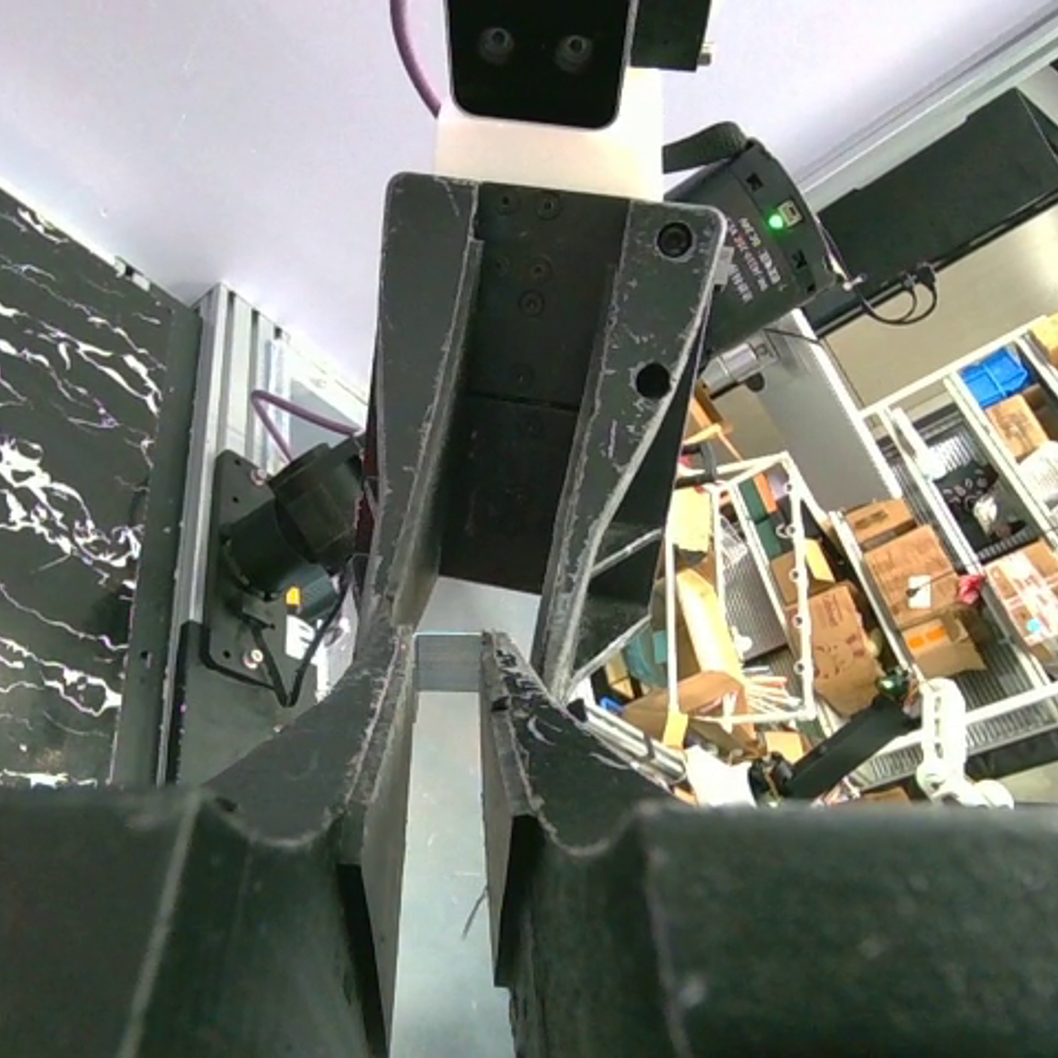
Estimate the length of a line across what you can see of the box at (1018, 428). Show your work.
Real size ≈ 25.2 cm
Edge pixels: (1003, 402), (1033, 453)
Size in pixels = √((1033 - 1003)² + (453 - 402)²) = 59 px
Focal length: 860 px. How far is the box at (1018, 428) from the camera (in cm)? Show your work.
Distance = focal length × real size / size in pixels = 860 × 25.2 / 59 = 367.3 cm
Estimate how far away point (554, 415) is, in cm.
21.6
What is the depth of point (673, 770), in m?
1.085
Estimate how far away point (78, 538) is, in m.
0.550
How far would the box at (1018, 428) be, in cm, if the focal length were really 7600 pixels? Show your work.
Distance = focal length × real size / size in pixels = 7600 × 25.2 / 59 = 3246.1 cm
